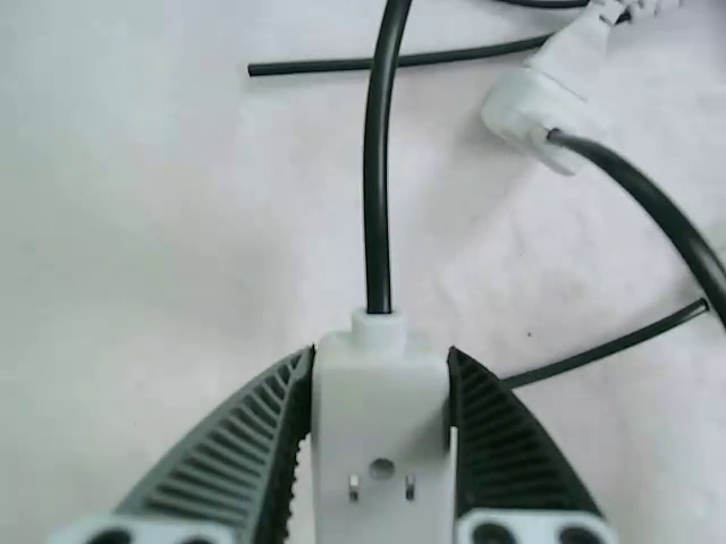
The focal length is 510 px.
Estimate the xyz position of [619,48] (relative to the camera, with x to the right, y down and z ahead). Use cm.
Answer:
(9.2, -8.1, 18.6)

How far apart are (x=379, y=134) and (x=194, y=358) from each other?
0.131 metres

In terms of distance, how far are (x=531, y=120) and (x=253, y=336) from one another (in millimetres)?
129

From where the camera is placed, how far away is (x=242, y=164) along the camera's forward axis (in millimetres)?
193

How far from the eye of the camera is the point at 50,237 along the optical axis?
196 millimetres

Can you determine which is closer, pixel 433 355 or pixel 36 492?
pixel 433 355

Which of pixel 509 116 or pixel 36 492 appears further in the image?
pixel 36 492

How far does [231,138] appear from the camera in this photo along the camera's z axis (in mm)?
191

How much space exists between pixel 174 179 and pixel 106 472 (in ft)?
0.403

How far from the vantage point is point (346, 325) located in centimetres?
20.2

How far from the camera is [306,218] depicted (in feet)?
0.641

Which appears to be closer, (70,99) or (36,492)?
(70,99)

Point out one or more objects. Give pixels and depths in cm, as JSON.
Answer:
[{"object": "socket", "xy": [377, 421], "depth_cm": 11.0}, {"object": "loose plug", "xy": [532, 111], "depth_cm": 17.0}, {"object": "table", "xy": [137, 227], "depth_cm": 19.6}]

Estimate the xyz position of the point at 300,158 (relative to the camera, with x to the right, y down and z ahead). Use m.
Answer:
(-0.024, -0.043, 0.192)

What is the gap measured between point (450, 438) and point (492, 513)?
3.8 centimetres

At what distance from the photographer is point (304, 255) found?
198 millimetres

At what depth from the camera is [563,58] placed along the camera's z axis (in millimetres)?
173

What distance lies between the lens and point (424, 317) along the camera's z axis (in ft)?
0.660
